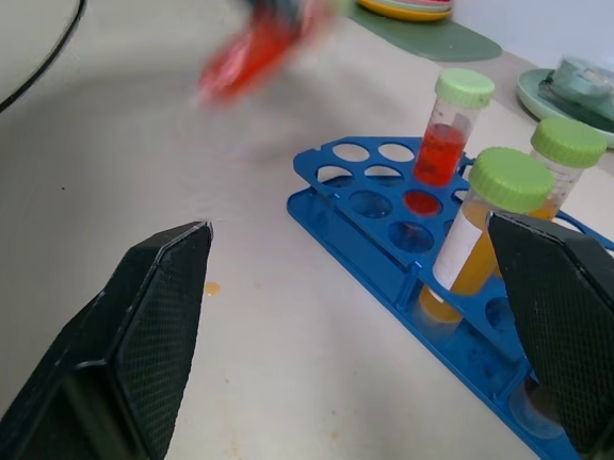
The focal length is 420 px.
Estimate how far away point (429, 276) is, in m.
0.23
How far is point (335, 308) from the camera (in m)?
0.26
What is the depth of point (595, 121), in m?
0.48
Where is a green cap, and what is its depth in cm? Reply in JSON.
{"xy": [515, 182], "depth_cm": 17.7}
